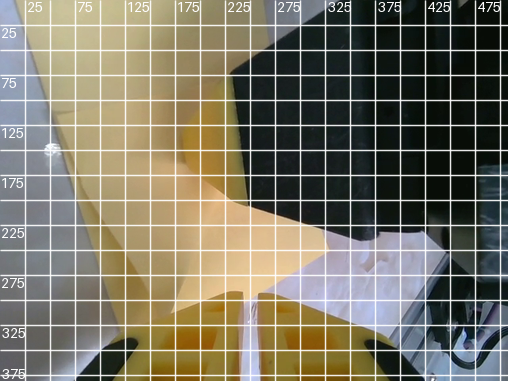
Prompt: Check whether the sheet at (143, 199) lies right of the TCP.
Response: No

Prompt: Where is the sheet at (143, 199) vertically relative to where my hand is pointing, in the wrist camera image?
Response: 0.9 inches up

